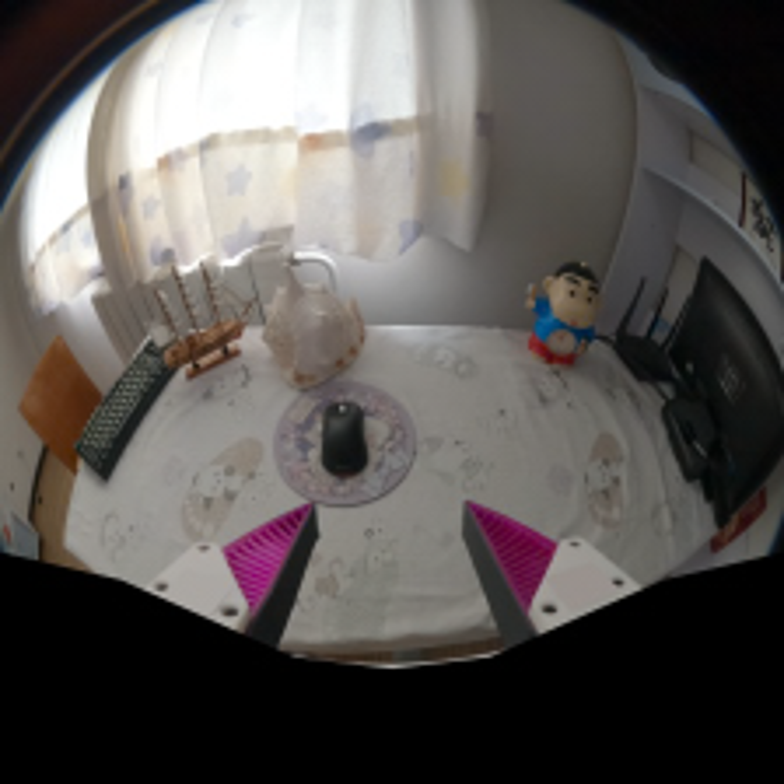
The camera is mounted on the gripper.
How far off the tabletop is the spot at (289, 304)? about 13 centimeters
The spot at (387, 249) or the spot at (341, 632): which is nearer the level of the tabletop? the spot at (341, 632)
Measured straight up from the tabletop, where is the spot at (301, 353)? about 6 centimeters
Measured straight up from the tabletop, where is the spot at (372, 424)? about 0 centimeters
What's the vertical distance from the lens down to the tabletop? about 41 centimeters
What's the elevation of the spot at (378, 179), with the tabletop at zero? about 30 centimeters
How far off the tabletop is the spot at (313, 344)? about 8 centimeters
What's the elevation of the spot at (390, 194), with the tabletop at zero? about 26 centimeters
